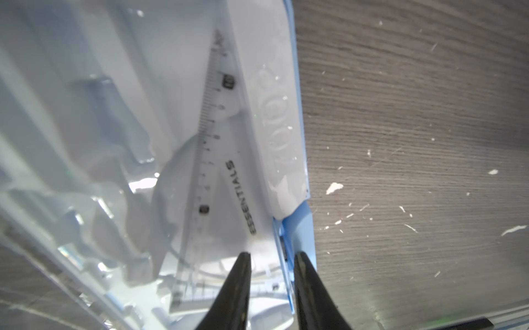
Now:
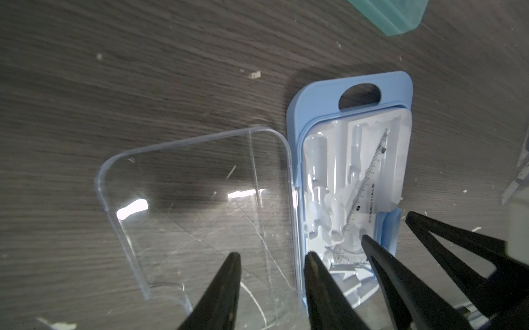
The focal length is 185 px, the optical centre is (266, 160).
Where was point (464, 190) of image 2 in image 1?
[492, 171]
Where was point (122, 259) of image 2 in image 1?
out of view
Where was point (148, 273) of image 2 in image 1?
out of view
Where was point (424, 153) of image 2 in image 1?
[389, 99]
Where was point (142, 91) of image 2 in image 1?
out of view
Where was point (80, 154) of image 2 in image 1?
out of view
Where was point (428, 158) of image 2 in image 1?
[402, 111]
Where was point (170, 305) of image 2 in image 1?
out of view
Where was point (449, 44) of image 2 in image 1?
out of view
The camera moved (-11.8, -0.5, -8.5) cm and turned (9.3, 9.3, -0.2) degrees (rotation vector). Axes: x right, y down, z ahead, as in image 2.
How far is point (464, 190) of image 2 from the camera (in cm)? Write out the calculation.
In image 1: (492, 171)
Lens distortion: small
With the camera's turn undone = (492, 171) rotated by (-9.3, -9.3, 0.2) degrees = (433, 198)
Shift in x = 433 - 464 = -31 px
Pixels from centre = 433 - 266 = 167 px
Depth = (focal length * move right - pixels from centre * move ahead) / shift = (185 * (-11.8) - 167 * (-8.5)) / (-31) = (-2183 - (-1419.5)) / (-31) = -763.5 / (-31) = 24.6 cm
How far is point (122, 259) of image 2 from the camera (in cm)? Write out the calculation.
In image 1: out of view, so can't triangulate
Depth by eye: about 10.9 cm
